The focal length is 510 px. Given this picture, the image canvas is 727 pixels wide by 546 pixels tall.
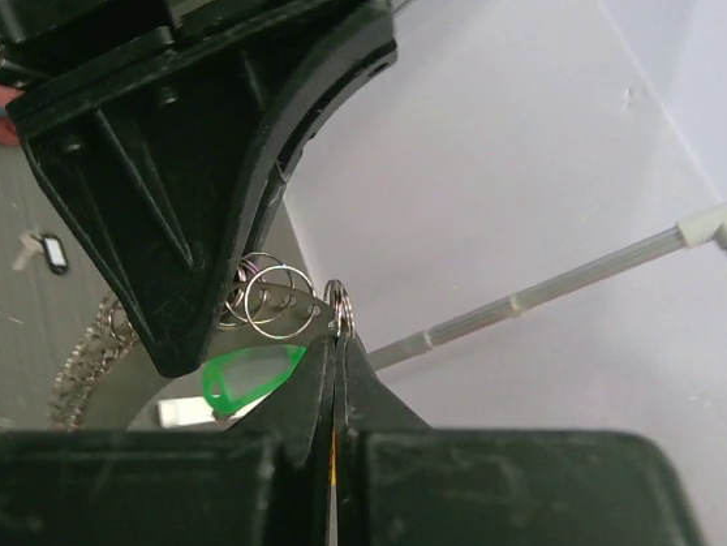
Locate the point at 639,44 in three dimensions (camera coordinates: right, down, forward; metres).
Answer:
(0.363, -0.300, 0.691)

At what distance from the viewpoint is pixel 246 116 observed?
0.131 meters

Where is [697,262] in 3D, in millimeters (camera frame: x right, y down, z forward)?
(408, -13, 638)

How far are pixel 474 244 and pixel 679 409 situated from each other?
1.113 ft

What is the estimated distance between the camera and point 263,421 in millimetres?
83

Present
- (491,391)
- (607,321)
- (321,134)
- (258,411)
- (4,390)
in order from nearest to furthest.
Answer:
(258,411)
(4,390)
(607,321)
(491,391)
(321,134)

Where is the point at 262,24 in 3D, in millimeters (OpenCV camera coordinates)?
(-23, -57, 118)

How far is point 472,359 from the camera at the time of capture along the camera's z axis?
0.772m

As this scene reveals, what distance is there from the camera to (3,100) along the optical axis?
1.724ft

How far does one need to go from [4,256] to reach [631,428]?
74.6cm

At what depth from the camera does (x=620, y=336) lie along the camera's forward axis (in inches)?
26.57

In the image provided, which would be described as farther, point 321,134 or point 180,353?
point 321,134

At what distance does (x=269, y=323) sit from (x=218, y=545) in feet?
0.443

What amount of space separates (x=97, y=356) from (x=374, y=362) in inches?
17.52

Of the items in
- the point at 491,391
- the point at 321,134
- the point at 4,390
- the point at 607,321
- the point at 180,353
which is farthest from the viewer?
the point at 321,134

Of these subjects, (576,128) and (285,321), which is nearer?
(285,321)

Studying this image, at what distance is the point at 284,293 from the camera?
16.3 cm

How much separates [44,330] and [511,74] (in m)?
0.701

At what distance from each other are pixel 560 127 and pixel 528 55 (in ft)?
0.407

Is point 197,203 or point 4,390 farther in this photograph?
point 4,390

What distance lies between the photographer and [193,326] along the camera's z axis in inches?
5.74

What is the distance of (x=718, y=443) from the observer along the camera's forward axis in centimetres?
61.1

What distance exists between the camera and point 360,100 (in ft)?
3.001
